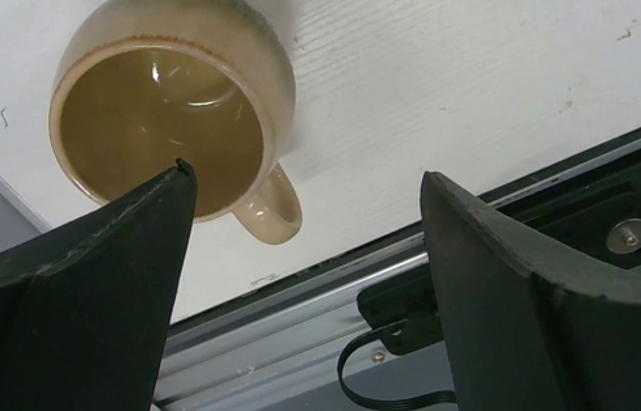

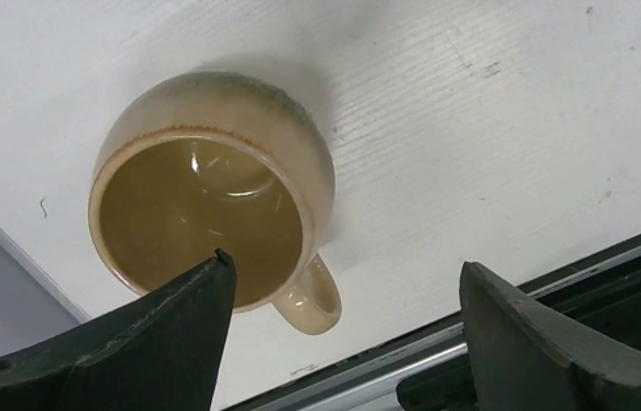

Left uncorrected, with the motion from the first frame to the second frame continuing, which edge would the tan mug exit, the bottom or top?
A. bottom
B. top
A. bottom
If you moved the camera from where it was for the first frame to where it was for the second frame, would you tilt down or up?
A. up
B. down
A. up
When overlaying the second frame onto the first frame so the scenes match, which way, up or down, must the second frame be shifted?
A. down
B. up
B. up
